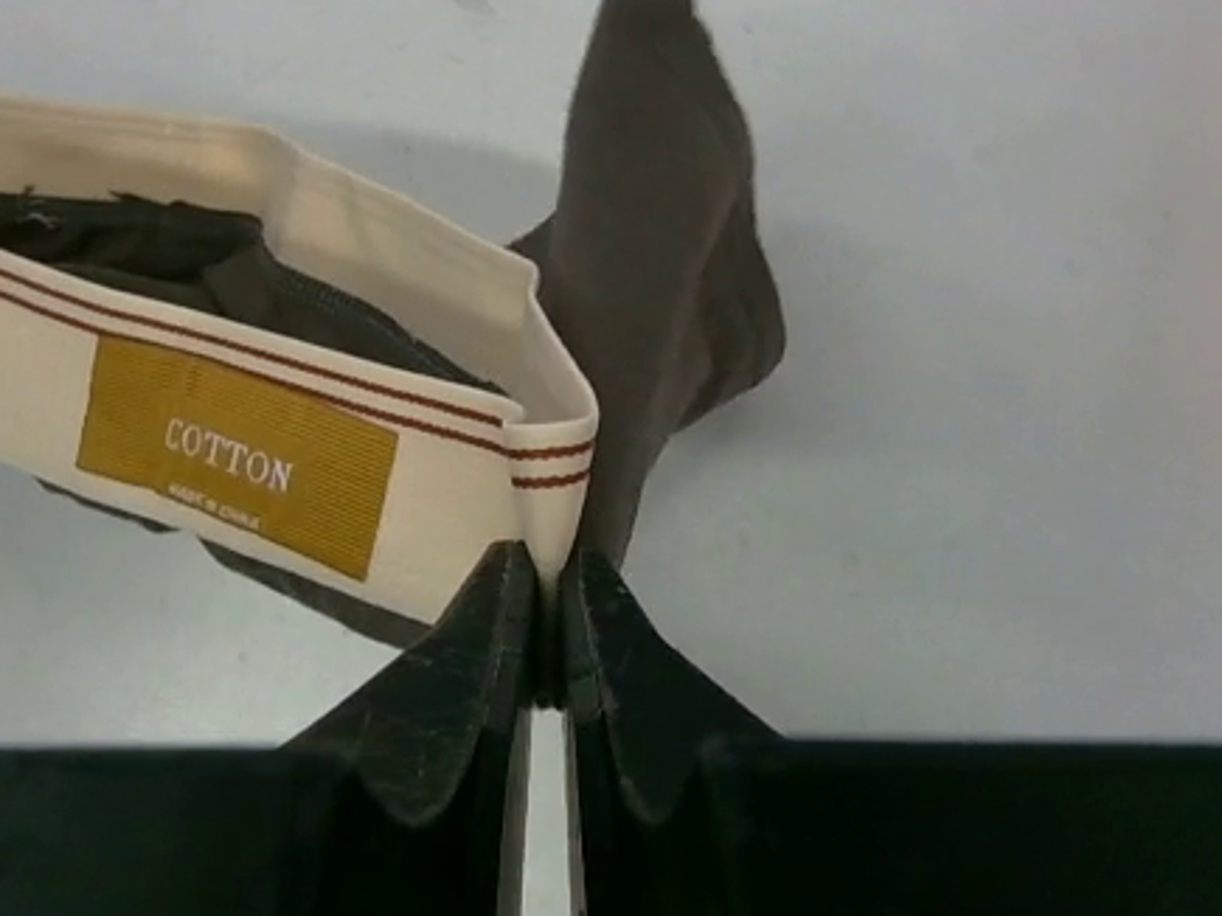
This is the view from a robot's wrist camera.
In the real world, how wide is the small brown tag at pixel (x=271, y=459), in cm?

approx. 2.2 cm

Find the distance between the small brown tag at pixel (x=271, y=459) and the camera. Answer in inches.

approx. 6.2 in

